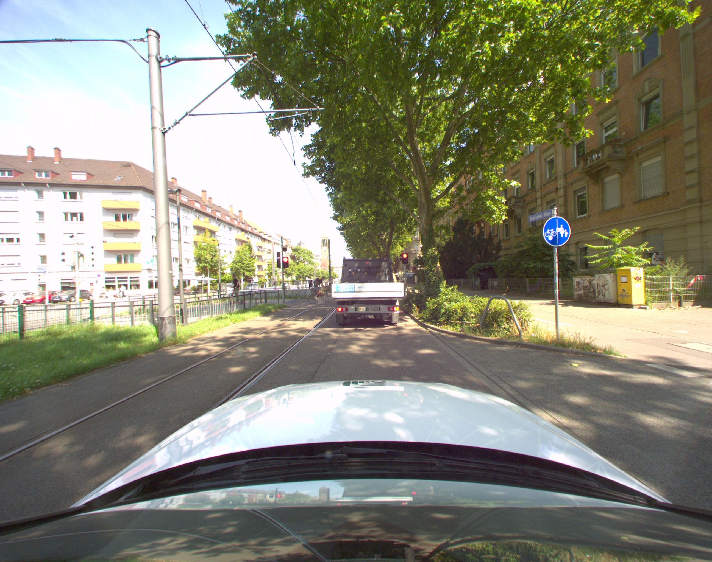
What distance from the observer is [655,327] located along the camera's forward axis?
637 centimetres

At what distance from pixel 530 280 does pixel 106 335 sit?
2094cm

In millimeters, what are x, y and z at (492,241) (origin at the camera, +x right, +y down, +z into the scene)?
(13332, -3796, 27092)

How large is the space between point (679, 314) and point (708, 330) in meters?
2.08

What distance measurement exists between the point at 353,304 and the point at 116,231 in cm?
4458

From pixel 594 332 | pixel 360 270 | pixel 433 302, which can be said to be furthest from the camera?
pixel 360 270

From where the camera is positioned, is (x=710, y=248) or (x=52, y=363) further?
(x=710, y=248)

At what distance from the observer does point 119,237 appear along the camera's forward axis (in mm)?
37228

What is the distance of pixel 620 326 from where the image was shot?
6.81 m

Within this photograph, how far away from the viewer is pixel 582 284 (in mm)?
10827

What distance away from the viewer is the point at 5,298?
29744mm

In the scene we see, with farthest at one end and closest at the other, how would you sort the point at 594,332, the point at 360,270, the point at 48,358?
1. the point at 360,270
2. the point at 594,332
3. the point at 48,358

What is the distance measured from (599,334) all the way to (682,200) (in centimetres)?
1299

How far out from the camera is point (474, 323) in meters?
6.99

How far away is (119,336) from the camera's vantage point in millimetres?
7085

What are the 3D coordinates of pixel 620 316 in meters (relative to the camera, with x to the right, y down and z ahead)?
(7.62, 1.07, 7.83)

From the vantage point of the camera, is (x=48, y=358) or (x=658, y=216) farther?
(x=658, y=216)

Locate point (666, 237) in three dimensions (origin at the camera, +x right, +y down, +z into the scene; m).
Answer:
(15.38, -2.08, 13.40)

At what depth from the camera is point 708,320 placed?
6740mm

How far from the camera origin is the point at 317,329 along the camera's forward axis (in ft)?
26.7

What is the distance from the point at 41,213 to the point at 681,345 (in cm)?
5838

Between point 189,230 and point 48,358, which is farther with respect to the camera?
point 189,230

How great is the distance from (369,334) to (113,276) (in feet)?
150
